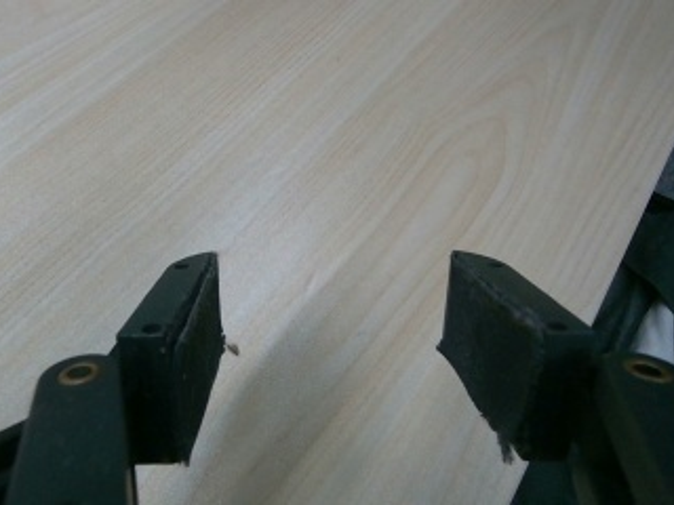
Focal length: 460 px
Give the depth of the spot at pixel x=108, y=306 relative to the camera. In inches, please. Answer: It's 5.3 inches away.
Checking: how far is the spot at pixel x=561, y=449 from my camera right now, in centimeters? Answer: Looks like 7.5 centimeters.
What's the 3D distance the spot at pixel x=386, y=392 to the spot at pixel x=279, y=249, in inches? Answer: Best guess: 2.2 inches.
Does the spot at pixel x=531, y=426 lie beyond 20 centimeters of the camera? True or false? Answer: False
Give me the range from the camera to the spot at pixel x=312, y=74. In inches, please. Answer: It's 7.4 inches away.
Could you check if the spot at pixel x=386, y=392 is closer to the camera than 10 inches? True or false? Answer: True
